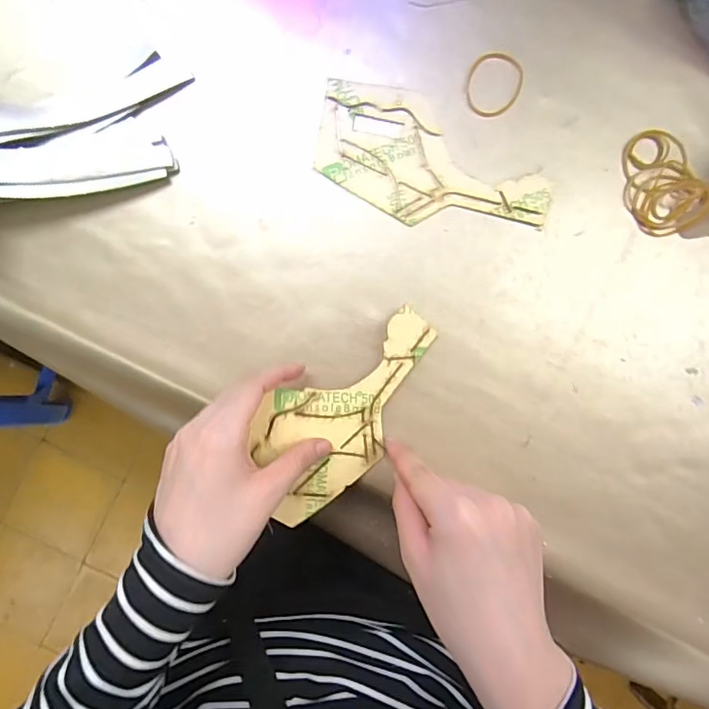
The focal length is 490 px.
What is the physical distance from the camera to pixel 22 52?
33.6 centimetres

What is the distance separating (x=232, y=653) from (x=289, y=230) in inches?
12.06

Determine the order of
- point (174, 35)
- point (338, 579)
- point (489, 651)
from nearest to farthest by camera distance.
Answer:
1. point (489, 651)
2. point (174, 35)
3. point (338, 579)

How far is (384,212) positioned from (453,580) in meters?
0.234

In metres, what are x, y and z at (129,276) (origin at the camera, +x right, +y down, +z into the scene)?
(-0.157, -0.054, 0.338)

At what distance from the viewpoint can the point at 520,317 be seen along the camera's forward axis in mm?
338

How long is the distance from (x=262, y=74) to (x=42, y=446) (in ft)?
3.278

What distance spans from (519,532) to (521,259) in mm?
180

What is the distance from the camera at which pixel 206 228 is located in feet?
1.106

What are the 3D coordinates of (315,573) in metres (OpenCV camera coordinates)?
(-0.032, 0.184, 0.407)

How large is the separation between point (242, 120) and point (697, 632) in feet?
1.582

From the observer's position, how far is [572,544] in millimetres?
339

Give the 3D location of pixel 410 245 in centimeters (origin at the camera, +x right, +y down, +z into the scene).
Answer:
(3.9, -7.7, 34.0)

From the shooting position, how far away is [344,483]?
0.334 m

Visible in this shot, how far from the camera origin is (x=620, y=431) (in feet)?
1.118

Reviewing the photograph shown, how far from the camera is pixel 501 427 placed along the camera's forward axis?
0.340 meters

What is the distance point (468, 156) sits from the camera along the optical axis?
33.8 cm

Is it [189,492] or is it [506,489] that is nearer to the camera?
[189,492]

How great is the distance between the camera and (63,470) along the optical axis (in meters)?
1.057

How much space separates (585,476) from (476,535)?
134 millimetres

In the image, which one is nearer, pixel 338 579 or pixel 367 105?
pixel 367 105

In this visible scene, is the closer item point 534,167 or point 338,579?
point 534,167

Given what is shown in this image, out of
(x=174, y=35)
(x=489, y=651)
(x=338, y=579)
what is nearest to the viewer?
(x=489, y=651)
